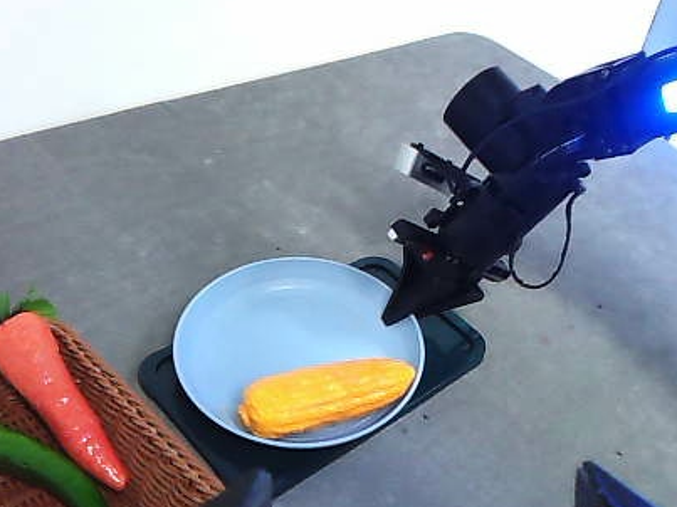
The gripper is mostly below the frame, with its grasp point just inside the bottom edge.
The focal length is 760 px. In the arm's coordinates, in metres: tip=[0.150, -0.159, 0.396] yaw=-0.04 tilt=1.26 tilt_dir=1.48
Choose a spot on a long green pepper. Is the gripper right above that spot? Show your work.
Long green pepper: at (36, 474)
Going straight down, the gripper lands: below the picture
Gap right in the picture ≈ -0.203 m
Gap up in the picture ≈ 0.237 m
Picture right, in the arm's axes = (cos(yaw), sin(yaw)) = (cos(-0.04), sin(-0.04)) = (0.999, -0.040)
Picture up, in the arm's axes = (-sin(yaw), cos(yaw)) = (0.040, 0.999)
Move = gap right · picture right + gap up · picture up = -0.203 · (0.999, -0.040) + 0.237 · (0.040, 0.999) = (-0.193, 0.245) m
Target = tip + move = (0.150, -0.159) + (-0.193, 0.245) = (-0.043, 0.086) m
Distance to move = √((-0.193)² + 0.245²) = 0.312 m
Lined up (within 0.02 m)? 0.312 ≥ 0.02, so no
